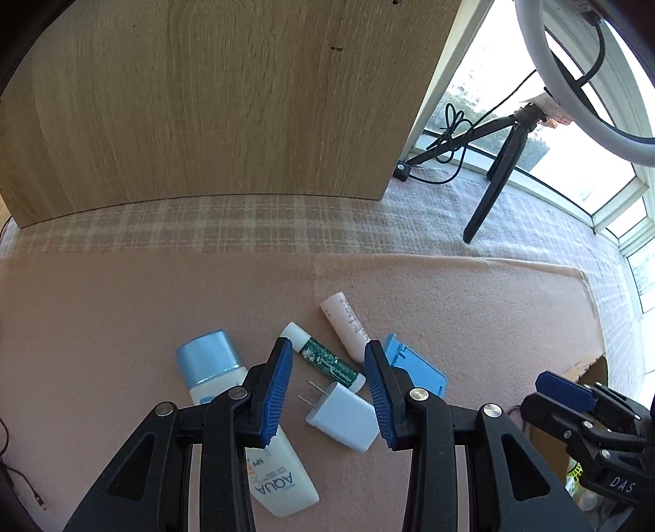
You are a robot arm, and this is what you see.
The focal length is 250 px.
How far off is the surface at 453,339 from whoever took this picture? roughly 0.214 m
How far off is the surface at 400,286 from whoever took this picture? roughly 0.225 m
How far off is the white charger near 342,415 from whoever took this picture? roughly 0.150 m
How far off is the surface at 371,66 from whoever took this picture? roughly 0.139 m
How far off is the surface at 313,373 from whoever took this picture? roughly 0.179 m
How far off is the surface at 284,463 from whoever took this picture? roughly 0.129 m
